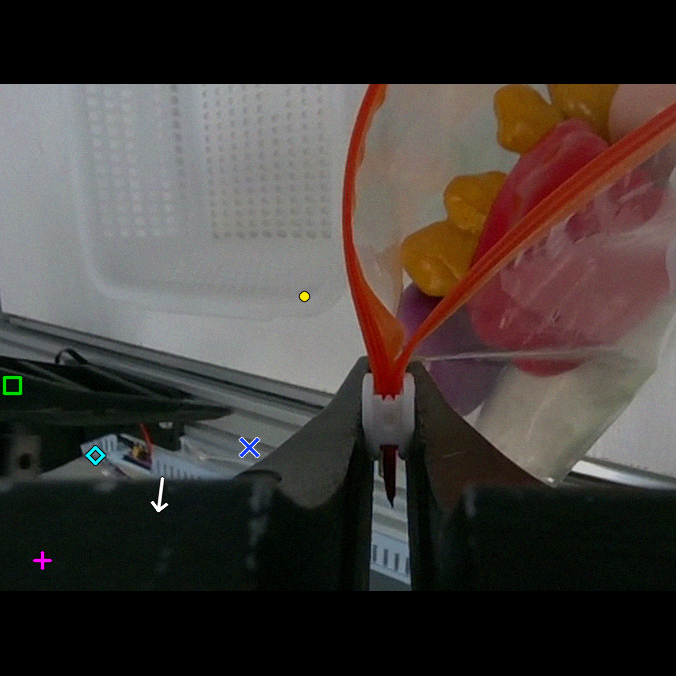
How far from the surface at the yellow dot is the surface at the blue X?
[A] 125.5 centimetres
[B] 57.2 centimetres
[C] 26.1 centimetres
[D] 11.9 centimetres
C

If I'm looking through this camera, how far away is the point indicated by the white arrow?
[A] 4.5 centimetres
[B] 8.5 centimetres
A

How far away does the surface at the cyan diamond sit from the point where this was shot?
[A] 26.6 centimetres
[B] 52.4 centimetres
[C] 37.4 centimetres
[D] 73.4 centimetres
D

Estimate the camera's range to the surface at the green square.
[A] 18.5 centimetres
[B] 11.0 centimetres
A

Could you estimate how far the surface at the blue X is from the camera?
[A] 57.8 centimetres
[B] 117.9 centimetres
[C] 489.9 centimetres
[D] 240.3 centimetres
A

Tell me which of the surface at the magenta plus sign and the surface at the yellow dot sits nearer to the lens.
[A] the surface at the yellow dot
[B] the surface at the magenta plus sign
B

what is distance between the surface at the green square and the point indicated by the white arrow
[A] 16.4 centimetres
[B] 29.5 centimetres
A

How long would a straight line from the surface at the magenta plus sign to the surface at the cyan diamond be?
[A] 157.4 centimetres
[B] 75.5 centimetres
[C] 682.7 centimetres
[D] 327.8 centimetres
B

